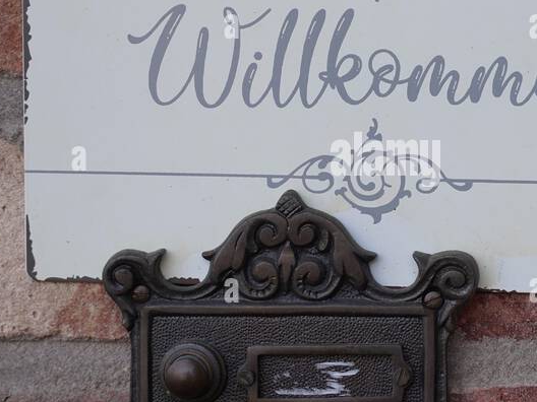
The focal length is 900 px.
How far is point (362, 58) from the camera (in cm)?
27.5
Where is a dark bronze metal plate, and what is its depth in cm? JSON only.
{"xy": [289, 366], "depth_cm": 28.1}
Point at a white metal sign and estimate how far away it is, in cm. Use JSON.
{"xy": [381, 45], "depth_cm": 27.5}
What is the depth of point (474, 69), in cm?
27.3
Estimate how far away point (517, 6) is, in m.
0.27
